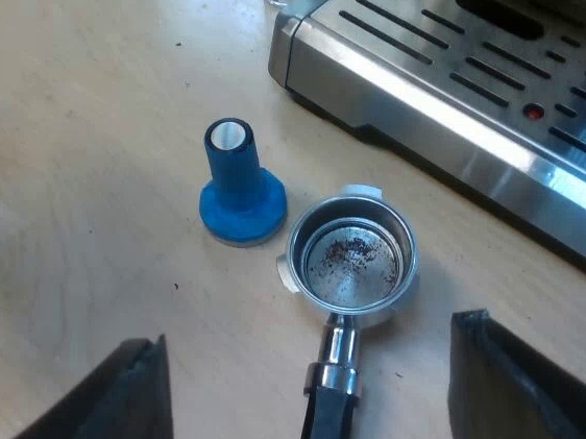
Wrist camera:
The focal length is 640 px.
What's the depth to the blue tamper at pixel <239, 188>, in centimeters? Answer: Approx. 34.0 centimeters.
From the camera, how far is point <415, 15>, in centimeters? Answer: Approx. 38.0 centimeters.
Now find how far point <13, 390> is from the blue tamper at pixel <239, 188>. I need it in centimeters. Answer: Approx. 15.6 centimeters.
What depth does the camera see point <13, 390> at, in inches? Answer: Approx. 13.0 inches.
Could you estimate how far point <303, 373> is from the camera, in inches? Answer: Approx. 12.8 inches.
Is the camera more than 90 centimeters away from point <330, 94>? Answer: No.
